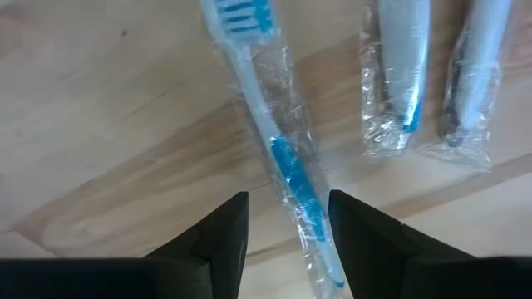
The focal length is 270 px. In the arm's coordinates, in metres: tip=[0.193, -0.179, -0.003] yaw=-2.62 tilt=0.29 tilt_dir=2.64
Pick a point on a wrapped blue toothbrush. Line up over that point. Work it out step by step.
Wrapped blue toothbrush: at (281, 142)
Going straight down, the gripper lands at: (291, 197)
Error right in the image ≈ -0.004 m
Error up in the image ≈ 0.025 m
Image right, in the arm's axes = (cos(yaw), sin(yaw)) = (cos(-2.62), sin(-2.62)) = (-0.867, -0.498)
Image up, in the arm's axes = (-sin(yaw), cos(yaw)) = (0.498, -0.867)
Move = error right · image right + error up · image up = -0.004 · (-0.867, -0.498) + 0.025 · (0.498, -0.867) = (0.016, -0.020) m
Goal = tip + move = (0.193, -0.179) + (0.016, -0.020) = (0.209, -0.199) m
Distance to move = √(0.016² + (-0.020)²) = 0.026 m
Lined up already (within 0.02 m)? 0.026 ≥ 0.02, so no
